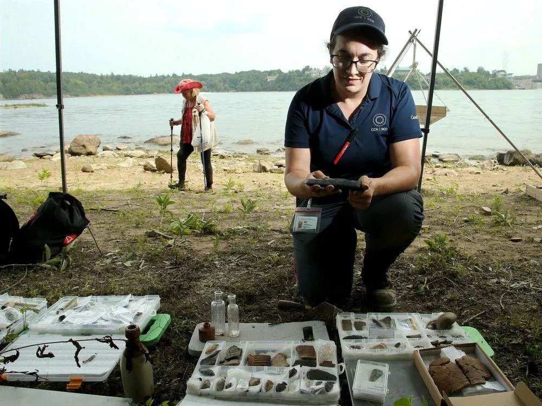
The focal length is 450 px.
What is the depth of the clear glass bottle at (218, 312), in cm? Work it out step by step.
Endpoints: (218, 290), (218, 335)
Real span ≈ 23.1 cm
Span in pixels = 335 − 290 = 45 px
Depth = focal length × real span / span in pixels = 450 × 23.1 / 45 = 231.0 cm
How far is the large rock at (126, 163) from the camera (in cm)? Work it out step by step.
Endpoints: (117, 164), (135, 163)
Real span ≈ 37.2 cm
Span in pixels = √((135 − 117)² + (164 − 163)²) = 18 px
Depth = focal length × real span / span in pixels = 450 × 37.2 / 18 = 930.0 cm
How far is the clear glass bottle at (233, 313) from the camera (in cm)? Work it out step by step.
Endpoints: (232, 294), (233, 337)
Real span ≈ 22.1 cm
Span in pixels = √((233 − 232)² + (337 − 294)²) = 43 px
Depth = focal length × real span / span in pixels = 450 × 22.1 / 43 = 231.3 cm
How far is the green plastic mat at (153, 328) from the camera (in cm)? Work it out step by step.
Endpoints: (167, 313), (144, 345)
Real span ≈ 20.3 cm
Span in pixels = √((167 − 144)² + (345 − 313)²) = 39 px
Depth = focal length × real span / span in pixels = 450 × 20.3 / 39 = 234.2 cm
